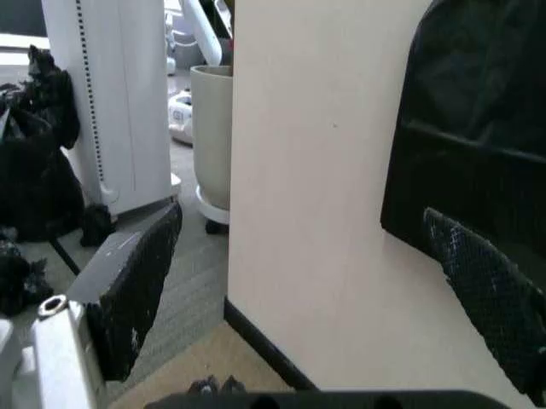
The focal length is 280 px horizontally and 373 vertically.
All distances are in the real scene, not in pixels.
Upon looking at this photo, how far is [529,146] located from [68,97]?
1.310 meters

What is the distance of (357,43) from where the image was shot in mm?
424

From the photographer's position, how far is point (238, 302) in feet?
2.601

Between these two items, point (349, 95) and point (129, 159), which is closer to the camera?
point (349, 95)

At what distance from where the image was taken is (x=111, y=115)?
3.376 ft

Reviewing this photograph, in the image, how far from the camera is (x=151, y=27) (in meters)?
1.060

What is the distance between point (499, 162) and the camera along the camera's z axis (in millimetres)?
303

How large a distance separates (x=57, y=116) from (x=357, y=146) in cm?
109.7

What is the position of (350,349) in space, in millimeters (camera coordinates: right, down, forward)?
(158, 215, 548)

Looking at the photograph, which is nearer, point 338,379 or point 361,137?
point 361,137

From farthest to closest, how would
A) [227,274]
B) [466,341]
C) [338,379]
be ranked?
[227,274] → [338,379] → [466,341]

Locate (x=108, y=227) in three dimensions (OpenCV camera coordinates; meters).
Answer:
(-0.611, 0.062, 1.042)

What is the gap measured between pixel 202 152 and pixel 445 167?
91.2cm

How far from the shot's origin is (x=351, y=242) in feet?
1.648

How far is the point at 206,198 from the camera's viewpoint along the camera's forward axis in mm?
1193

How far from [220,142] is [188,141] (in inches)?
43.11

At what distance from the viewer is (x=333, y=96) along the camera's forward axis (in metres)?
0.468

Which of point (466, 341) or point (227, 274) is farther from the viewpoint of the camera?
point (227, 274)

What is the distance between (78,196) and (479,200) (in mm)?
1298

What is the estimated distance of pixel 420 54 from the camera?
344 mm

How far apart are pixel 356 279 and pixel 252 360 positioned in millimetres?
371

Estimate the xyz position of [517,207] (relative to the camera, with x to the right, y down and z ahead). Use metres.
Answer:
(0.268, 0.002, 0.298)

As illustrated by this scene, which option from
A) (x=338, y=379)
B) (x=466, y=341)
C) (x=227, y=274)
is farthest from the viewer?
(x=227, y=274)
